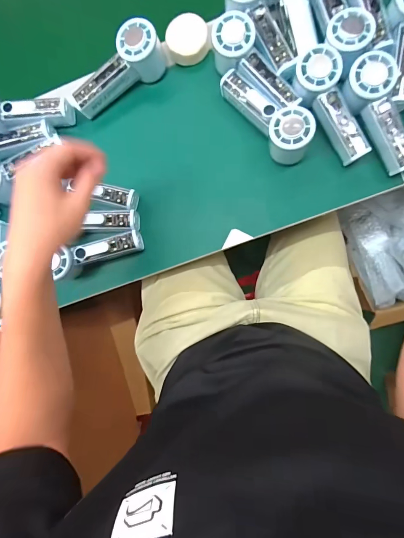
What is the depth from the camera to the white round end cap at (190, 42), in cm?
45.1
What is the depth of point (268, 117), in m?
0.395
